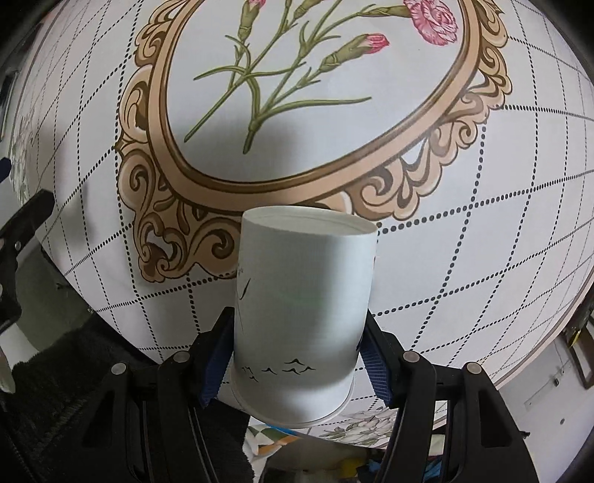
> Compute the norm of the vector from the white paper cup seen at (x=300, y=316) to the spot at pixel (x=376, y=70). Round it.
0.11 m.
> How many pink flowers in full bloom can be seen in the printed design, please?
One
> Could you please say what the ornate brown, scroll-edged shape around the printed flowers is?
It is a decorative oval frame printed on the table covering.
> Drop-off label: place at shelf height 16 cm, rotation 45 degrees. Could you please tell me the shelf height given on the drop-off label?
The shelf height given is 16 cm.
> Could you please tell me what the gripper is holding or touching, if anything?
A white paper cup
